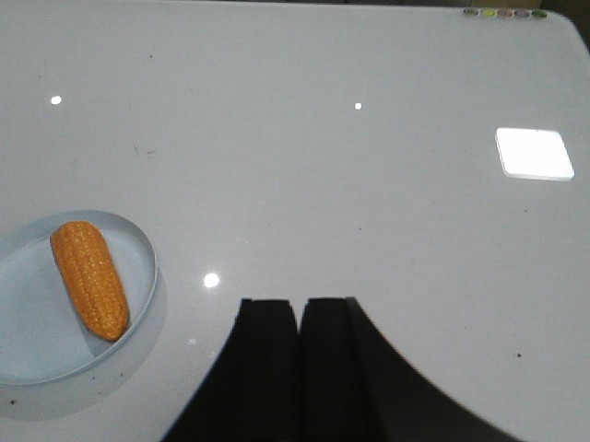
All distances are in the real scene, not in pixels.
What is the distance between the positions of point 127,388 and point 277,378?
357 millimetres

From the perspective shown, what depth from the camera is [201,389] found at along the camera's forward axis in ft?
0.243

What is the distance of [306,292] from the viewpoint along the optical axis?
439 millimetres

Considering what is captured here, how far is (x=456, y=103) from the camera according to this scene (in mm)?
622

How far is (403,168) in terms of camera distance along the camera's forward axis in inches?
21.41

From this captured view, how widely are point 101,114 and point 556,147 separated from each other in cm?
58.6

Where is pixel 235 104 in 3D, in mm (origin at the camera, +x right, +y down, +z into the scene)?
(-78, -147, 629)

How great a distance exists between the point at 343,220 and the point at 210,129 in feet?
0.736

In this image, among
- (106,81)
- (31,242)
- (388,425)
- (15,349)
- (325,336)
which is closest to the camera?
(388,425)

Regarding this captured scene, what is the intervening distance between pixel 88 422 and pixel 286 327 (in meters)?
0.349

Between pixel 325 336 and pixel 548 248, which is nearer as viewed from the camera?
pixel 325 336

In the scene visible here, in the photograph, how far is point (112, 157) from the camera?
56.4cm

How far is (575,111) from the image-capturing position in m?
0.607

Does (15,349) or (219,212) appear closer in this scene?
(15,349)

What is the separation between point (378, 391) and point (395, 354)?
0.048ft

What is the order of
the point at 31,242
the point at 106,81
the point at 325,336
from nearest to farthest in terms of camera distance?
the point at 325,336
the point at 31,242
the point at 106,81

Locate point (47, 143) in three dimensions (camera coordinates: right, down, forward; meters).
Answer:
(-0.311, -0.086, 0.582)

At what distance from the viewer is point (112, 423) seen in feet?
1.200

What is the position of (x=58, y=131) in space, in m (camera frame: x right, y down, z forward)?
(-0.304, -0.103, 0.596)

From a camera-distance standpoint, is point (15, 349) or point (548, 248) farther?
point (548, 248)

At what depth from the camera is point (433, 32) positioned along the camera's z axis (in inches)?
29.19

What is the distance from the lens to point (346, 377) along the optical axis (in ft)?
0.263

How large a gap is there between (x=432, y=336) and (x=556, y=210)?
0.218 metres
